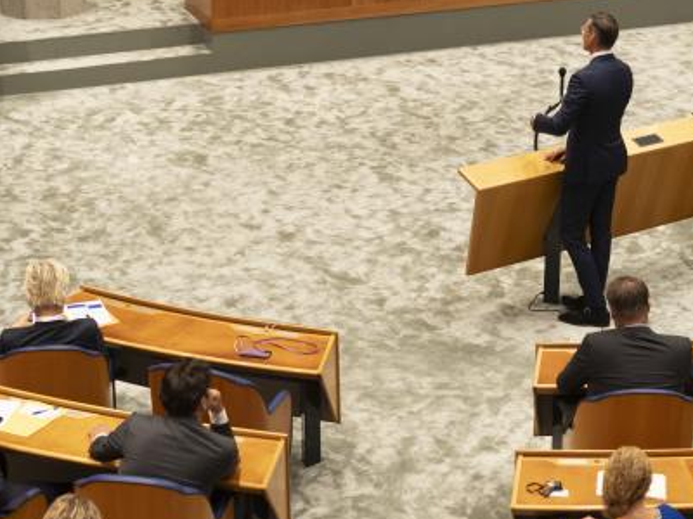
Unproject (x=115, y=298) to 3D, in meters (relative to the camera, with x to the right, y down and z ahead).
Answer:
(-1.02, 0.17, 7.26)

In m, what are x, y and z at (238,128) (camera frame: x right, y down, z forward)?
(-0.72, -0.88, 10.97)

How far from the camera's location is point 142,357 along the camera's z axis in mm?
6786

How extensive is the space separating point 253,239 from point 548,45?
443cm

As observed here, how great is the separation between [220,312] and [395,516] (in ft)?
6.84

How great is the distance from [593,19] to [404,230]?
2.10m

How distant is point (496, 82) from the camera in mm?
11923

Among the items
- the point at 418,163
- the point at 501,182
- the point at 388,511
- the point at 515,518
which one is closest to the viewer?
the point at 515,518

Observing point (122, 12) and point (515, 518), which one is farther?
point (122, 12)

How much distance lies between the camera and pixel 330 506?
268 inches

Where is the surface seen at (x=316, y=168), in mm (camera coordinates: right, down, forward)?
(-189, -573, 10266)

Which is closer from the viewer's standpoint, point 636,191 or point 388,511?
point 388,511

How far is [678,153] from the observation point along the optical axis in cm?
869

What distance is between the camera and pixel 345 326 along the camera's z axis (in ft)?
27.3

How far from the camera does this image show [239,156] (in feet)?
34.4

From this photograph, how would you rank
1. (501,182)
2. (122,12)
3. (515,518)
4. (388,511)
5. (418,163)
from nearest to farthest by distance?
(515,518), (388,511), (501,182), (418,163), (122,12)

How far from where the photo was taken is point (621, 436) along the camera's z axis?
6.21 meters

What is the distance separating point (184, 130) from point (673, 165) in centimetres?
361

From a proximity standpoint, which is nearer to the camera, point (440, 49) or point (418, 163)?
point (418, 163)

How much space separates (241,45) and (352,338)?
445 cm

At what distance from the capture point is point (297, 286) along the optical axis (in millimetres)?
8725

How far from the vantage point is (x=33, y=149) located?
34.8 feet

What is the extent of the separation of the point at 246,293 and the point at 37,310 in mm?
2146
